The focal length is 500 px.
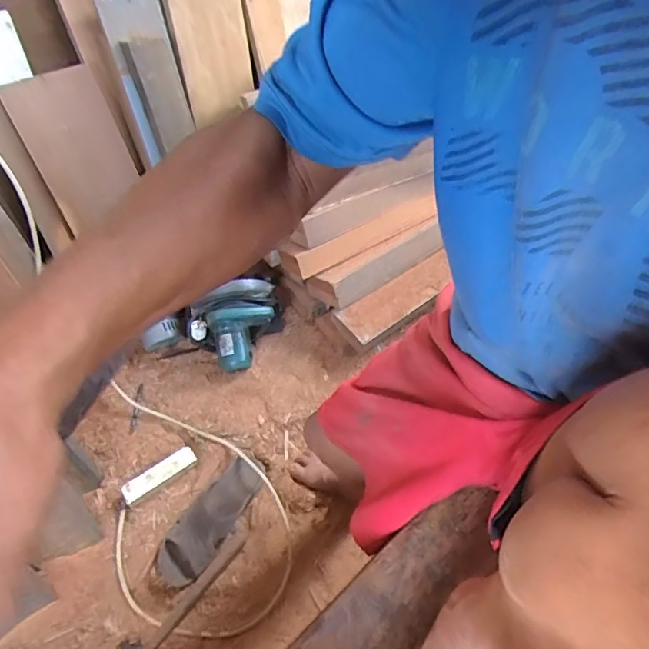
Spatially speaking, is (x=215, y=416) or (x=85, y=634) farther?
(x=215, y=416)

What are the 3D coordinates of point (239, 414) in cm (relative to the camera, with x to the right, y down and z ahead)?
(-20.9, 22.1, 126.9)

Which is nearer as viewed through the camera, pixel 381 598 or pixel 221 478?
pixel 381 598

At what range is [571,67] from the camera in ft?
0.681

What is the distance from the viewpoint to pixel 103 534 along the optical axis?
1080 mm

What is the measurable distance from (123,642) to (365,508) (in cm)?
73.4

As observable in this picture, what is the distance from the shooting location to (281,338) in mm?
1400

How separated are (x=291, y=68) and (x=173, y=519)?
1079 millimetres

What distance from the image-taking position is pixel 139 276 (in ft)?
0.706

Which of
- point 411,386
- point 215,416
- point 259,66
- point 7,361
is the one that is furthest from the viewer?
point 259,66

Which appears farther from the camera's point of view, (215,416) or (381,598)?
(215,416)

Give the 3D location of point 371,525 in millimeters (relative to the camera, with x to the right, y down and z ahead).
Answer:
(52, 218, 556)

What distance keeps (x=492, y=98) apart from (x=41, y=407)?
0.244 m

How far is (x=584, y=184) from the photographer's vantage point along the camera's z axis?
0.245 metres

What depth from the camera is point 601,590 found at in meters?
0.172

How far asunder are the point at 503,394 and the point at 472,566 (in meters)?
0.212

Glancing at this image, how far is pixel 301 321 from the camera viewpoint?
142.5 centimetres

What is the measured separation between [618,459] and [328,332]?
1233 millimetres

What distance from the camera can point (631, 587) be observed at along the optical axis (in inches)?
6.30

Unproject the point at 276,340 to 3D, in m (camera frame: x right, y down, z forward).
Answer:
(-0.130, 0.042, 1.390)

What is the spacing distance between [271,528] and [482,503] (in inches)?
27.84

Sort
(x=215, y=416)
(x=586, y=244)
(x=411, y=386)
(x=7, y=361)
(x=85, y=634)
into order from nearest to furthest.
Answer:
(x=7, y=361) → (x=586, y=244) → (x=411, y=386) → (x=85, y=634) → (x=215, y=416)

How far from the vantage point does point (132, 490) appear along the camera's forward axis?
108.9cm
